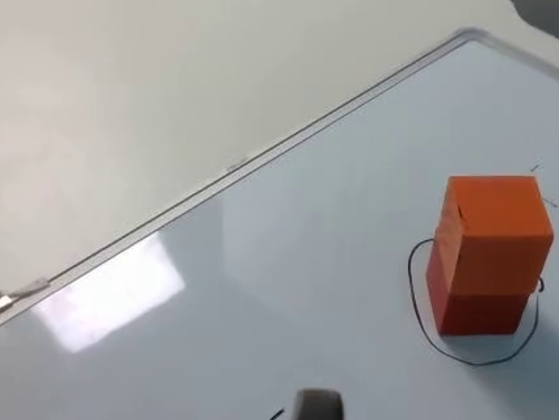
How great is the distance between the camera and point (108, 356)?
1.629 feet

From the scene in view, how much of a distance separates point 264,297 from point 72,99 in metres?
0.280

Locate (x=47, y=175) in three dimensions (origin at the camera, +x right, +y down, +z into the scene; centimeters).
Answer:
(-17.9, -2.7, 62.3)

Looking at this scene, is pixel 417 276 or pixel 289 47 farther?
pixel 289 47

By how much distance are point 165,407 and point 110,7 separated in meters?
0.471

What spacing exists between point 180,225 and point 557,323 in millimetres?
266

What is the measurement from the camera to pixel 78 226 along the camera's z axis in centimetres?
58.3

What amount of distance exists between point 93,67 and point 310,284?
32.1 centimetres

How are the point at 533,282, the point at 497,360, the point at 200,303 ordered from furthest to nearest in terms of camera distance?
the point at 200,303 > the point at 497,360 > the point at 533,282

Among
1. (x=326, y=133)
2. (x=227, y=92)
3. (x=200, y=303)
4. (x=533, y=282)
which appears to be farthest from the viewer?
(x=227, y=92)

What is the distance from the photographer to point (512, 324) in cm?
49.6

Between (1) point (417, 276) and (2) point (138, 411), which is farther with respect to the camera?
(1) point (417, 276)

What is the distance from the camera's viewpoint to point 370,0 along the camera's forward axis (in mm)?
815

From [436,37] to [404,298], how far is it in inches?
13.19

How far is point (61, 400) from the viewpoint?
473 millimetres

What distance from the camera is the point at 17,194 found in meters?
0.606

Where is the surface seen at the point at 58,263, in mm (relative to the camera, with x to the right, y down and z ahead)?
(-153, 37, 556)

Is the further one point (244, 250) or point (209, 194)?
point (209, 194)

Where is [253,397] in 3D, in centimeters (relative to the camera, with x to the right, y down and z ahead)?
(-1.5, 11.2, 47.4)

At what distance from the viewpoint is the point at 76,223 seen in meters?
0.585

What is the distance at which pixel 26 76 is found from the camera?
2.349ft

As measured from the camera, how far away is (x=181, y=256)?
55.8cm

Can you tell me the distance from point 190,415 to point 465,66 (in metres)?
0.420
